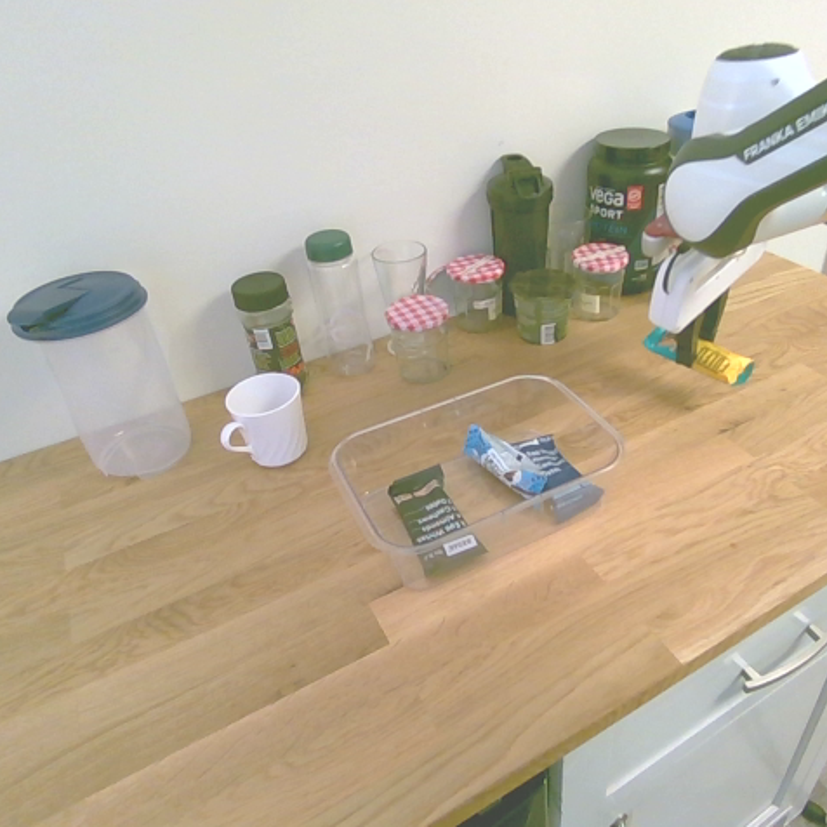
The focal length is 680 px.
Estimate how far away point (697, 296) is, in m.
0.713
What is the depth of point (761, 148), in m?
0.487
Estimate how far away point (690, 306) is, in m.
0.712
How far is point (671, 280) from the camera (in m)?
0.682
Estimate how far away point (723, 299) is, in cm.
79.5
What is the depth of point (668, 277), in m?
0.675
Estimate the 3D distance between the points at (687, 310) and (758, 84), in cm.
21.6
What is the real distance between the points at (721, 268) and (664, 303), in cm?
9.0
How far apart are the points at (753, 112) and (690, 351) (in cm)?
28.4
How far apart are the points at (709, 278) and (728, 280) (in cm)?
5.2
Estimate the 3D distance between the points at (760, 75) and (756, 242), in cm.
14.7
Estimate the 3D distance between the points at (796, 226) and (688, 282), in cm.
12.7
